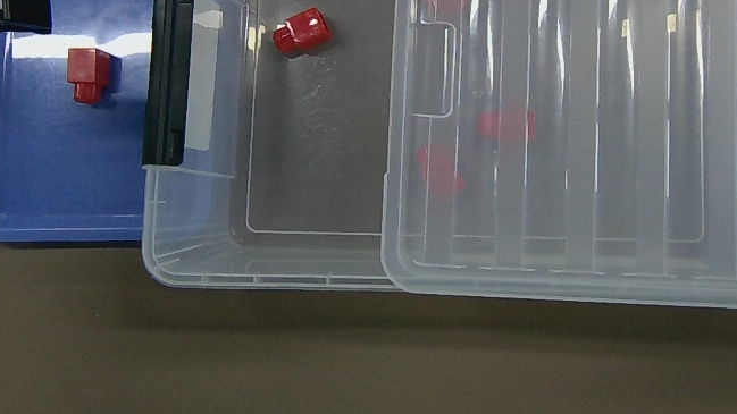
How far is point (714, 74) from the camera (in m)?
0.683
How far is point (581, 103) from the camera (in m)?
0.680
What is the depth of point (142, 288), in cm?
83.4
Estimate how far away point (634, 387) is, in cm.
81.8
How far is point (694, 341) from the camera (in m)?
0.829
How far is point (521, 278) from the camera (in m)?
0.663
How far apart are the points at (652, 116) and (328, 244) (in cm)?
37.7
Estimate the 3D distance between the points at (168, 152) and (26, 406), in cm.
36.4
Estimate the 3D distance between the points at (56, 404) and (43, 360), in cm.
4.8
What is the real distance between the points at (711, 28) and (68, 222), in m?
0.681
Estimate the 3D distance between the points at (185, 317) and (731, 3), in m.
0.641
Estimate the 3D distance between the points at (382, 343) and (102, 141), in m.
0.373
